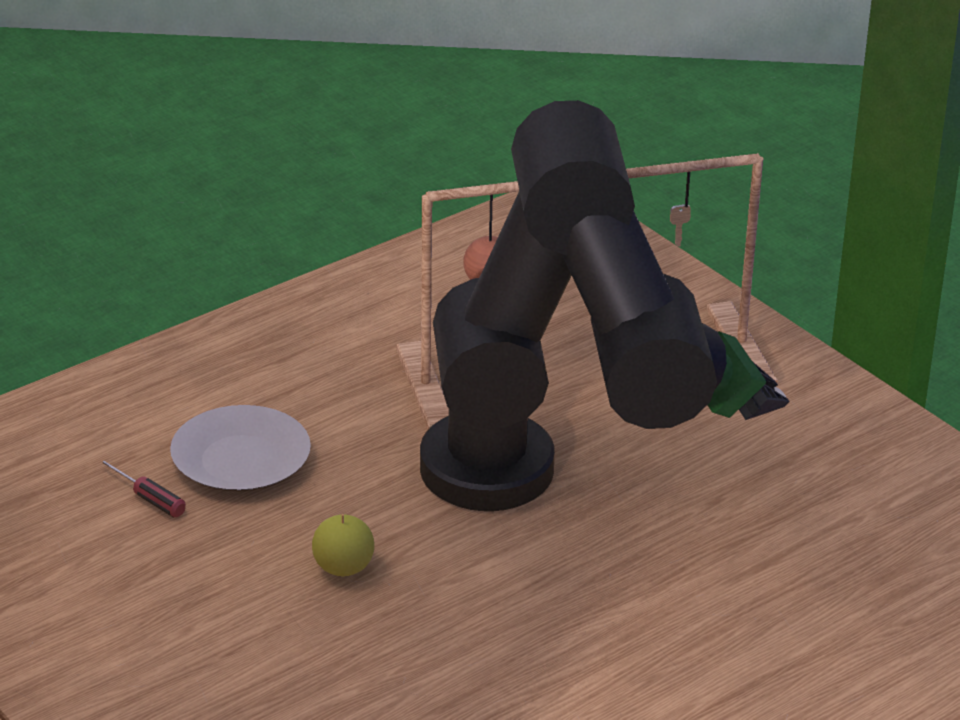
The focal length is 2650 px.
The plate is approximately 15cm in width.
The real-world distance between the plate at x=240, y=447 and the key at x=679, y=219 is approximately 54cm.
